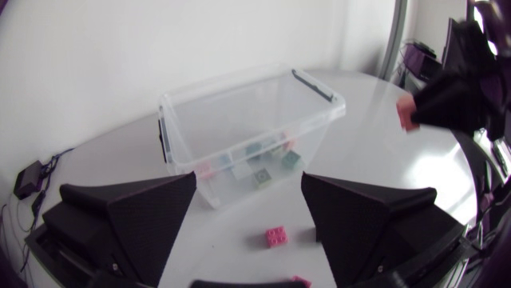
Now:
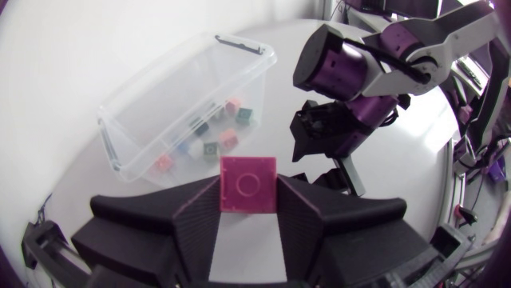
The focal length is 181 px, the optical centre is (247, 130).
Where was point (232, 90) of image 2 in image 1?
[301, 130]
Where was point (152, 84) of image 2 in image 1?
[220, 95]
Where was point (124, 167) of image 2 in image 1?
[181, 164]
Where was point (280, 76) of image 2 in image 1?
[334, 126]
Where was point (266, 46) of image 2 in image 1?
[338, 95]
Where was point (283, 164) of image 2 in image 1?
hidden
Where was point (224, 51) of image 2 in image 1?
[295, 88]
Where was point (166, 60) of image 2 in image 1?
[240, 77]
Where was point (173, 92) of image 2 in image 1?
[236, 109]
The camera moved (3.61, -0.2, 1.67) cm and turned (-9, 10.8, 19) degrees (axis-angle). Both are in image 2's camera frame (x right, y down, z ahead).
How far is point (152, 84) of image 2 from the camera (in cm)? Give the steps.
Same point in image 1: (220, 95)
Lens distortion: too large to triangulate
Depth by eye ≈ 30.2 cm
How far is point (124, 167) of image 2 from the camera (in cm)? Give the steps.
Same point in image 1: (181, 164)
Lens distortion: too large to triangulate
Depth by eye ≈ 16.1 cm
